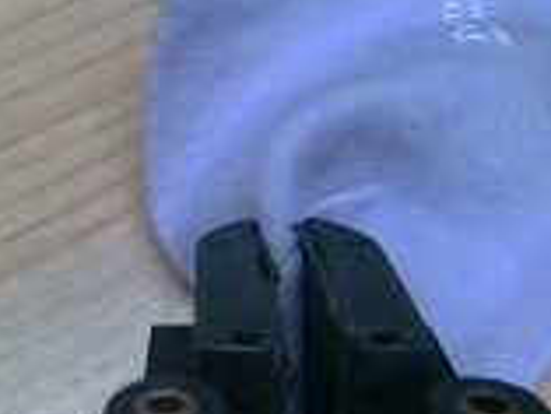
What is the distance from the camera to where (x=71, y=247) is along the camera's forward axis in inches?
4.70

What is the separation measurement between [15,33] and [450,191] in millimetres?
82

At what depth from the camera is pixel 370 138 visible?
0.106 meters

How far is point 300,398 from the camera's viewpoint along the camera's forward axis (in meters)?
0.091

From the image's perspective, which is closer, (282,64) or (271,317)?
(271,317)

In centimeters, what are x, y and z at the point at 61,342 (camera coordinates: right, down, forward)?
(-3.2, 2.0, 11.2)

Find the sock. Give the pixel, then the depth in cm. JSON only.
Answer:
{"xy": [366, 85], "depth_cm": 11.1}

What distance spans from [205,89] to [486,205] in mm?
43

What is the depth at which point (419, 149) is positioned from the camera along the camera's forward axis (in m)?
0.108

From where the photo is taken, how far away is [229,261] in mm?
89

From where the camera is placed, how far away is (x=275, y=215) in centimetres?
9.7

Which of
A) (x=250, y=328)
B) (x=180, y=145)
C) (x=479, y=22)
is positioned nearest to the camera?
(x=250, y=328)

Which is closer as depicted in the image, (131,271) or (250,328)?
(250,328)

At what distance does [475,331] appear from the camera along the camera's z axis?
0.331ft

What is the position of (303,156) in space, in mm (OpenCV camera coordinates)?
(3, -7, 101)

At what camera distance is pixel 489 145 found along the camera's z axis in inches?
4.39

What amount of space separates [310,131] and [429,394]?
1.64 inches

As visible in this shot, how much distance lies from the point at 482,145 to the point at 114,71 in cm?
6.4
